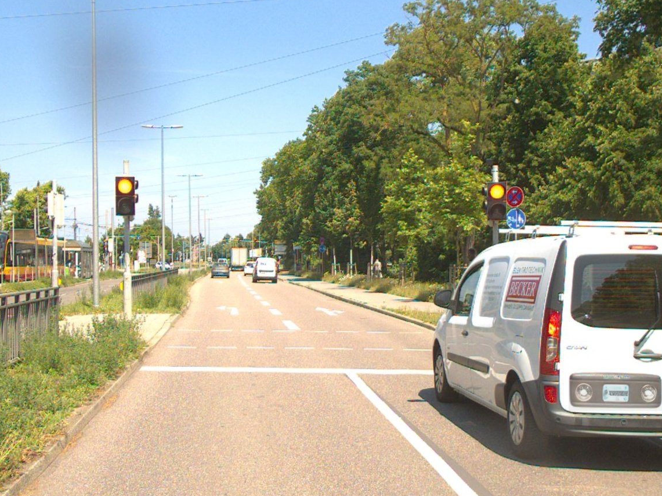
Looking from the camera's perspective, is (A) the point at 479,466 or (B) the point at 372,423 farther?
(B) the point at 372,423

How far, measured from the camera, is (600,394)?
7.15m

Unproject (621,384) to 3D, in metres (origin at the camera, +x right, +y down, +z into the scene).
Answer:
(2.17, 0.98, 7.16)

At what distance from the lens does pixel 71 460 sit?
7068 mm

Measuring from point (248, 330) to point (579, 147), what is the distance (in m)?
29.3

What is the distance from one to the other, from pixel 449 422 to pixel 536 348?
80.1 inches

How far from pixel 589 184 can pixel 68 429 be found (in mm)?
34882

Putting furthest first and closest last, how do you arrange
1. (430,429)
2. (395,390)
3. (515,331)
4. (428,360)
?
(428,360)
(395,390)
(430,429)
(515,331)

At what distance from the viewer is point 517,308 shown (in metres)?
8.03

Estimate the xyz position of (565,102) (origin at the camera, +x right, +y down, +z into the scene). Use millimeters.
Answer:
(11977, -7071, 48844)

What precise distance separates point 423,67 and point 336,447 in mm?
43190

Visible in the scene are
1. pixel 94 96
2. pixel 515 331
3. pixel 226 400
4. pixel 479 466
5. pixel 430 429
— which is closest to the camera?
pixel 479 466

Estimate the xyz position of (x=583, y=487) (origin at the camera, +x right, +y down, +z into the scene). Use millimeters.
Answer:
(1793, 1626, 6758)

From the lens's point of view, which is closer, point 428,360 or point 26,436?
point 26,436

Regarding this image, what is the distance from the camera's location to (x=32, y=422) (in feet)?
23.2

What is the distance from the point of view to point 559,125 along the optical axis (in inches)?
1909

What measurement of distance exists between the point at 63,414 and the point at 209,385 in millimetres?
3294

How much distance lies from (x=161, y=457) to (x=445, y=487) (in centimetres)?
226

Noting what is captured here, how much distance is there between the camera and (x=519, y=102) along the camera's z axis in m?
51.2

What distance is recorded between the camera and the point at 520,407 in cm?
777

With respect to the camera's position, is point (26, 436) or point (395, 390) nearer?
point (26, 436)

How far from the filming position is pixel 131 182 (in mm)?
18300

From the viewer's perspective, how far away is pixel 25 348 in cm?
1184
